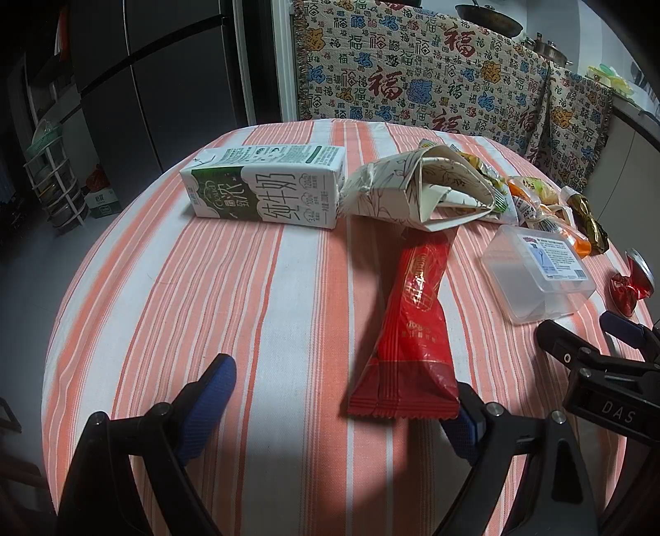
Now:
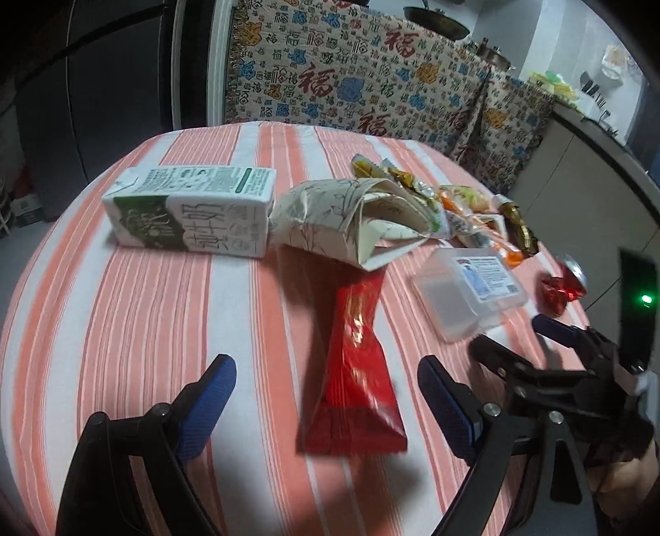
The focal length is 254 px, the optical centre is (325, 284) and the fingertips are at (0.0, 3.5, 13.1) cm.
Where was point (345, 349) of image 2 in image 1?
[403, 302]
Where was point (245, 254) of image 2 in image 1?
[316, 225]
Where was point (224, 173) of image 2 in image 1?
[296, 150]
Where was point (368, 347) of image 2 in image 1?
[427, 305]
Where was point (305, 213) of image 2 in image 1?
[371, 181]
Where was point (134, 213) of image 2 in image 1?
[210, 184]
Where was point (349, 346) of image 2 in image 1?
[408, 300]
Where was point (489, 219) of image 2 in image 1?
[558, 209]
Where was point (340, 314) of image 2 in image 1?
[401, 272]
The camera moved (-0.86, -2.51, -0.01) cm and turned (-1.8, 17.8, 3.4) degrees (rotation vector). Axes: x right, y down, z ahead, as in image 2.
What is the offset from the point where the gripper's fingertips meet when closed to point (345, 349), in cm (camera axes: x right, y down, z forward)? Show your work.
In image 1: (403, 302)
Lens distortion: small
Without the rotation = (403, 302) rotated by (1.8, -17.8, -3.4) degrees = (322, 291)
Shift in y = 291 − 349 = -58 px
Pixels from centre = 291 − 284 = 7 px
Depth = (focal length × move down − pixels from centre × move ahead) / shift = (254 × (-2.51) − 7 × (-0.01)) / (-58) = (-637.54 − (-0.07)) / (-58) = -637.47 / (-58) = 11.0 cm
Right of the camera = (x − centre x) × depth / focal length = (345 − 325) × 11.0 / 254 = 0.9 cm
Down from the camera = (y − centre y) × depth / focal length = (349 − 284) × 11.0 / 254 = 2.8 cm
Offset = (right, down, depth) − fingertips = (0.9, 2.8, 11.0) − (0.0, 3.5, 13.1) = (0.9, -0.7, -2.1) cm
Between the fingers? maybe
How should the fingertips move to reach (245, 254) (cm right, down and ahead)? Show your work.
In image 1: (316, 225)
Lens distortion: small
Without the rotation = (316, 225) rotated by (1.8, -17.8, -3.4) degrees = (229, 215)
Shift in y = 215 − 254 = -39 px
Pixels from centre = 215 − 284 = -69 px
Depth = (focal length × move down − pixels from centre × move ahead) / shift = (254 × (-2.51) − (-69) × (-0.01)) / (-39) = (-637.54 − 0.69) / (-39) = -638.23 / (-39) = 16.4 cm
Right of the camera ≈ -5.4 cm
Down from the camera ≈ -2.0 cm
Offset = (right, down, depth) − fingertips = (-5.4, -2.0, 16.4) − (0.0, 3.5, 13.1) = (-5.4, -5.5, 3.3) cm
Between the fingers? no
